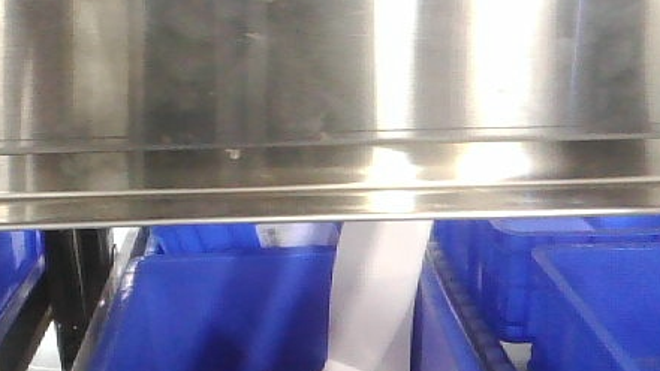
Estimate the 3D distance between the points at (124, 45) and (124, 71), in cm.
0.9
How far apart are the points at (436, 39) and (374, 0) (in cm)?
2.6
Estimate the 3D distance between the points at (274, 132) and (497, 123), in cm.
8.2
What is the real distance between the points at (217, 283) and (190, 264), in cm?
4.0
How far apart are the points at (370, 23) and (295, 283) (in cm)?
67.1
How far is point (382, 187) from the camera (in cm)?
30.9
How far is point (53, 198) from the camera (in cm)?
30.6
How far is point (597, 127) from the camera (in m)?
0.274
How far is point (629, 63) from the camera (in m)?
0.269
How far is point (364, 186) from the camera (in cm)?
30.9
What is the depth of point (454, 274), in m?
1.188
